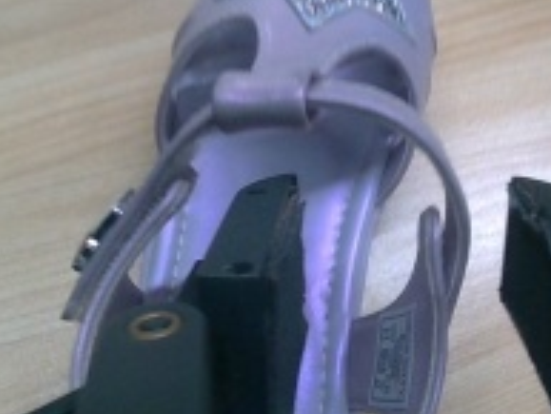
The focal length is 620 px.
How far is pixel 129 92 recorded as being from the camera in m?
0.191

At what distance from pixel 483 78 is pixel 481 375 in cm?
10.0

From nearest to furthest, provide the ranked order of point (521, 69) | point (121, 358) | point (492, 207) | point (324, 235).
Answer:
1. point (121, 358)
2. point (324, 235)
3. point (492, 207)
4. point (521, 69)

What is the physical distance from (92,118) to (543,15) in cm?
15.7

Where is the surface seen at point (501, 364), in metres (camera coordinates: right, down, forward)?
(0.059, 0.041, 0.155)

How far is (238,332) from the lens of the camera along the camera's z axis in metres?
0.081

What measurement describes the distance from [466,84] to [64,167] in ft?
0.408

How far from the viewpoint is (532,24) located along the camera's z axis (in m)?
0.213

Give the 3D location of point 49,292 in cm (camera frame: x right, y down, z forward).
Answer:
(-5.5, 2.1, 16.1)

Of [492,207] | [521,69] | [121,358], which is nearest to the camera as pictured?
[121,358]

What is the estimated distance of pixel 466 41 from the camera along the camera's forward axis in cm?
20.7

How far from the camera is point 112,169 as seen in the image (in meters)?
0.178

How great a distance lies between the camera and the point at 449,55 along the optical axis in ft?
0.669

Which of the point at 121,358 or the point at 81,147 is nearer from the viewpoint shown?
the point at 121,358

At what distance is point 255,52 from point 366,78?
2.5 centimetres

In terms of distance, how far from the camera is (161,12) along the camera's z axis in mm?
206

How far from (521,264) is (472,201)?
82 millimetres

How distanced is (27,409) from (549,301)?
0.118 metres

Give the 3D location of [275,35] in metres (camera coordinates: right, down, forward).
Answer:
(0.001, -0.037, 0.138)

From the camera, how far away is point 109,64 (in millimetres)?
195

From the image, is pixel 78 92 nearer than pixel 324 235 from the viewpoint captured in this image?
No

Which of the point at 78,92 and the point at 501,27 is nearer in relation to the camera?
the point at 78,92

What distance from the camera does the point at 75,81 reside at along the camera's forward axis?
19.2 centimetres
